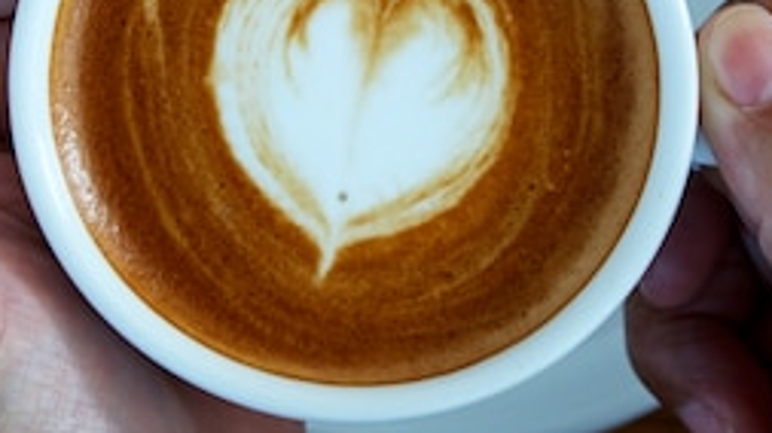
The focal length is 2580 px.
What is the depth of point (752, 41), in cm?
35.9
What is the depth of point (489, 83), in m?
0.381
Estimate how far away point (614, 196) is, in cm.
37.4
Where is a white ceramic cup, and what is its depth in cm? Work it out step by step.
Position in the image: (181, 339)
Edge pixels: (22, 10), (681, 181)
Size in pixels = √((681 - 22)² + (181 - 10)²) = 681 px
True size ≈ 9.7 cm
Depth = focal length · true size / size in pixels = 2580 · 9.7 / 681 = 36.7 cm
